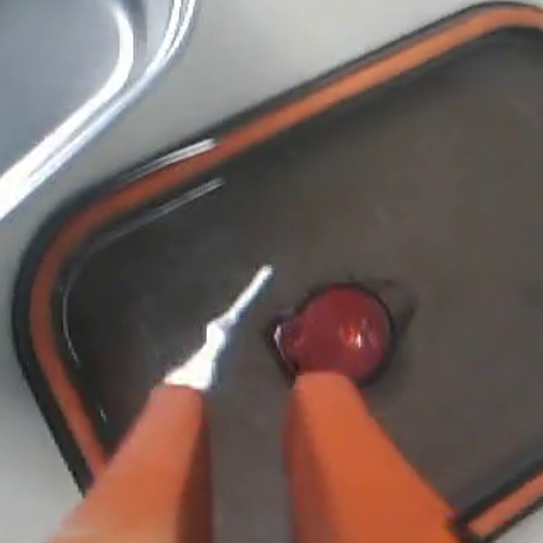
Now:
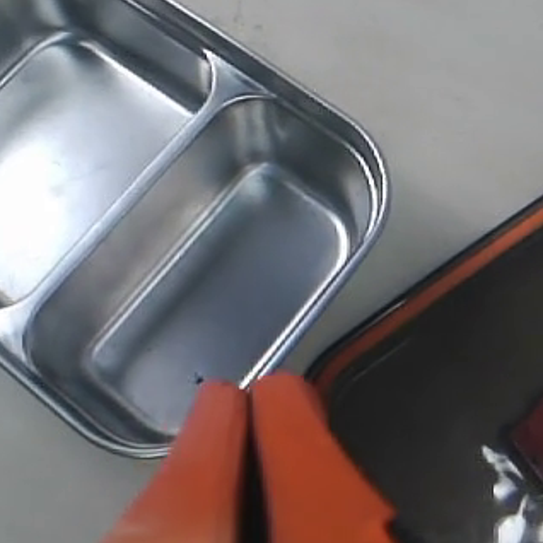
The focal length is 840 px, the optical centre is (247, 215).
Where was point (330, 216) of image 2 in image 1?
[115, 11]
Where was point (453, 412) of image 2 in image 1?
[218, 293]
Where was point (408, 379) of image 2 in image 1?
[173, 246]
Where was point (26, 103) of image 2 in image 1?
out of view
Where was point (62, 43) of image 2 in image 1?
out of view
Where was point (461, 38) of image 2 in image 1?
out of view
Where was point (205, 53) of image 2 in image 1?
out of view
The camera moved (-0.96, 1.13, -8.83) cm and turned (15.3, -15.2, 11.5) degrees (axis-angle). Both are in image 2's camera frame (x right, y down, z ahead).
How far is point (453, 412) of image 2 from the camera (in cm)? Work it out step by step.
Match in image 1: (218, 293)
Lens distortion: small
Corrected for the turn = (218, 293) rotated by (-15.3, 15.2, -11.5) degrees = (492, 518)
Shift in y = 518 − 412 = 106 px
Pixels from centre = 518 − 215 = 303 px
Depth = (focal length × move down − pixels from centre × move ahead) ÷ shift = (840 × 1.13 − 303 × (-8.83)) ÷ 106 = (949.2 − (-2675.49)) ÷ 106 = 3624.69 ÷ 106 = 34.2 cm
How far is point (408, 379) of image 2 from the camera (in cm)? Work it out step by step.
Match in image 1: (173, 246)
Lens distortion: small
Corrected for the turn = (173, 246) rotated by (-15.3, 15.2, -11.5) degrees = (431, 472)
Shift in y = 472 − 379 = 93 px
Pixels from centre = 472 − 215 = 257 px
Depth = (focal length × move down − pixels from centre × move ahead) ÷ shift = (840 × 1.13 − 257 × (-8.83)) ÷ 93 = (949.2 − (-2269.31)) ÷ 93 = 3218.51 ÷ 93 = 34.6 cm
